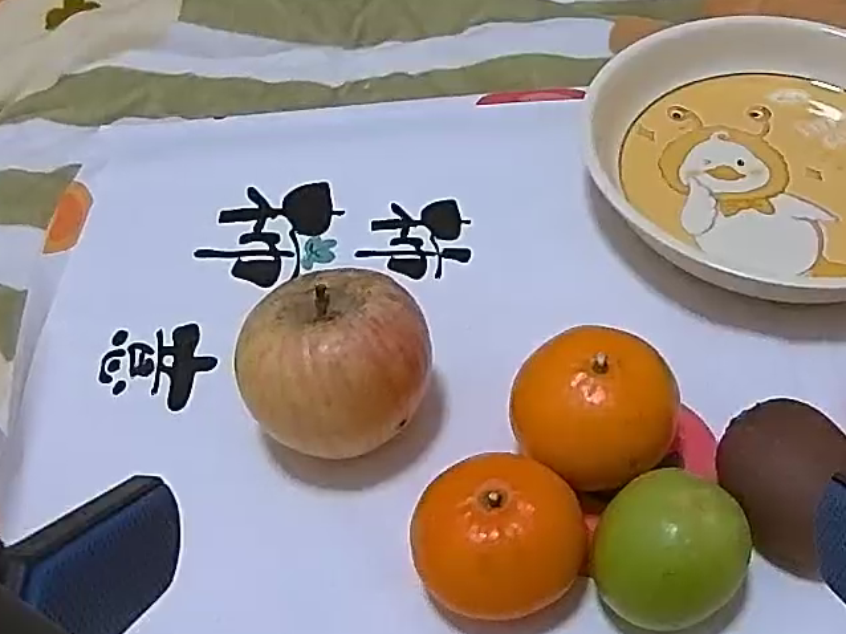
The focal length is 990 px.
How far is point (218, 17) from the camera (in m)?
0.923
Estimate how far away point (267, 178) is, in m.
0.500
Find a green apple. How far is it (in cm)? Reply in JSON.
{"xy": [676, 544], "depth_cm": 30.2}
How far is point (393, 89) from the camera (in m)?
0.861
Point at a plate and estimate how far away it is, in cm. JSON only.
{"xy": [793, 161], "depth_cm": 47.7}
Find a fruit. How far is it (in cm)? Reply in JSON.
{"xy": [329, 365], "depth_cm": 34.0}
